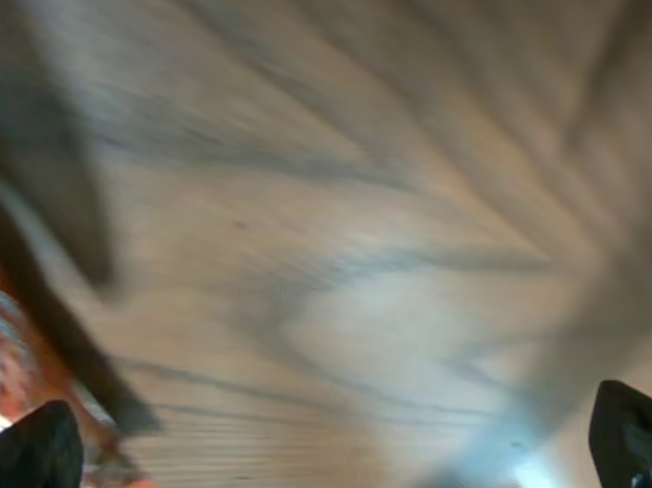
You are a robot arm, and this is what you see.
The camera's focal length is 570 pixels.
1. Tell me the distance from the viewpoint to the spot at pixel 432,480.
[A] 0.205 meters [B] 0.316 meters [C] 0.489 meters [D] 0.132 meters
[B] 0.316 meters
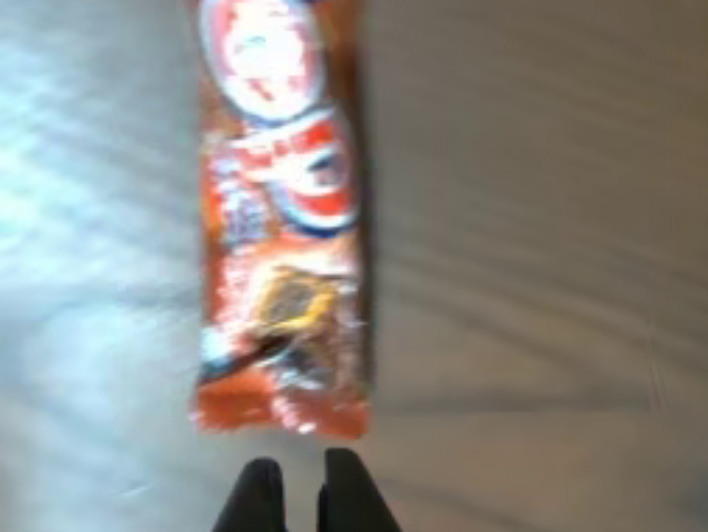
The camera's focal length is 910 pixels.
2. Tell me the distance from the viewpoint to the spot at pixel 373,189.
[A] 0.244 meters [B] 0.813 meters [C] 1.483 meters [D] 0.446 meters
[A] 0.244 meters
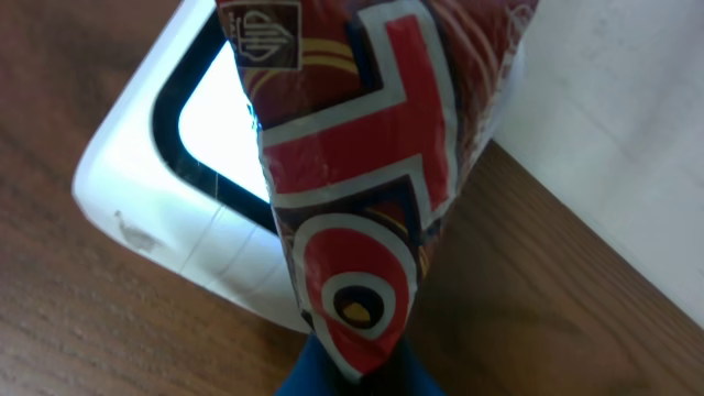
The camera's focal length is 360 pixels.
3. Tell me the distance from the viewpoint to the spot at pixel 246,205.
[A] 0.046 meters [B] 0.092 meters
[B] 0.092 meters
